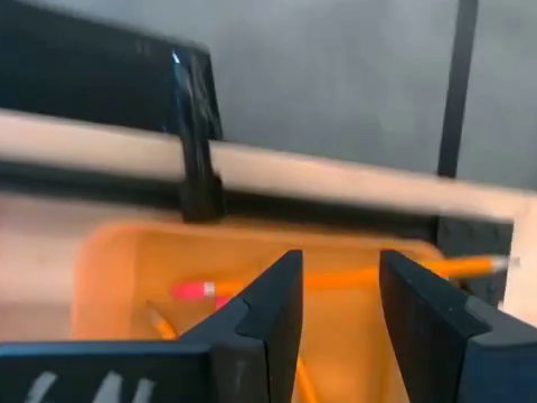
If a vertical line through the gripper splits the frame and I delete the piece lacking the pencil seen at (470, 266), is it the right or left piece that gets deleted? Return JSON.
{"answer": "left"}
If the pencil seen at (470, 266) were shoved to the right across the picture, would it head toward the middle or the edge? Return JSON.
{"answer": "the edge"}
